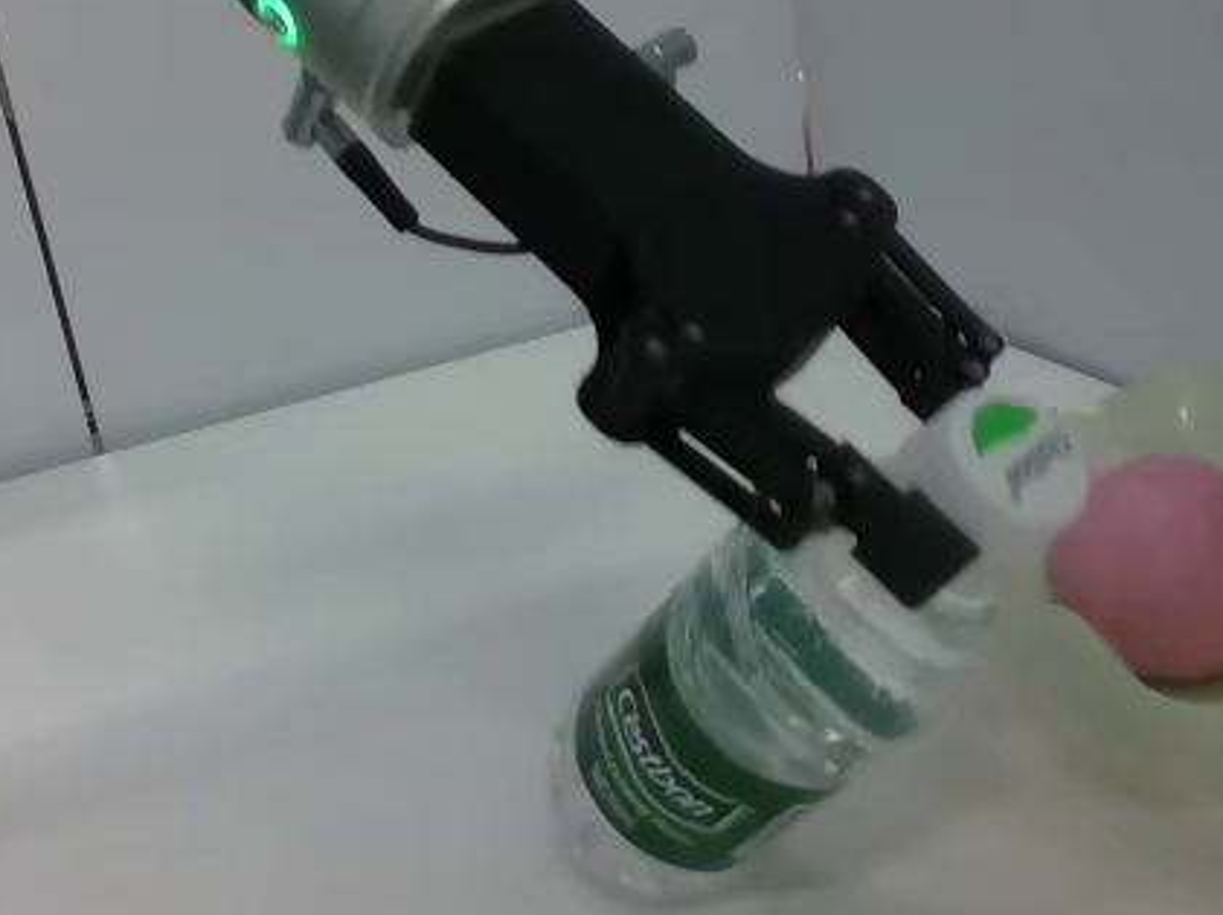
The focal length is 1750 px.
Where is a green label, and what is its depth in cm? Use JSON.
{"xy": [678, 797], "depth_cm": 41.9}
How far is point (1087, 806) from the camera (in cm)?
47.2
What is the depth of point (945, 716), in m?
0.52
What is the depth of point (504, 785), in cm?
52.6
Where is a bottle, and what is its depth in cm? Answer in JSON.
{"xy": [779, 666], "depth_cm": 38.8}
